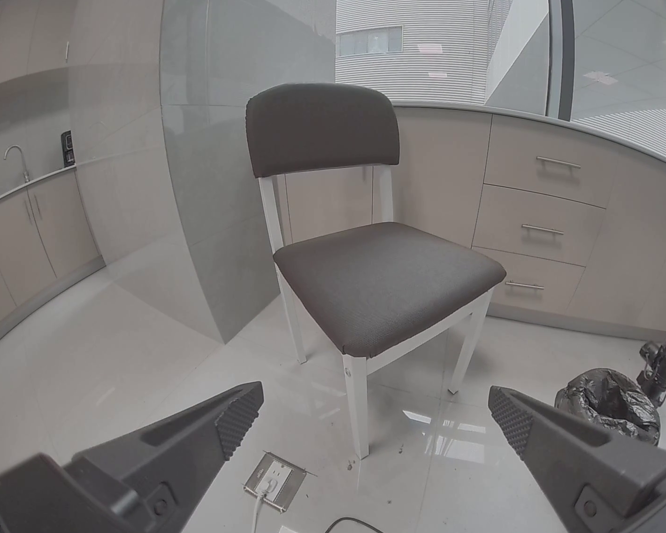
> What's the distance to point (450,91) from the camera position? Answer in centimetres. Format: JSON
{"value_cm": 96.7}
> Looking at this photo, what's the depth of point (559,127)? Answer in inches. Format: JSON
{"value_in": 18.5}
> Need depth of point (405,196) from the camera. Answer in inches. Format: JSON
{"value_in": 31.7}
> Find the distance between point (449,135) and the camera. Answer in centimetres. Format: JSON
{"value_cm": 64.7}
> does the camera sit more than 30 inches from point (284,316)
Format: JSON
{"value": true}
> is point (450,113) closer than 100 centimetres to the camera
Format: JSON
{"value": true}
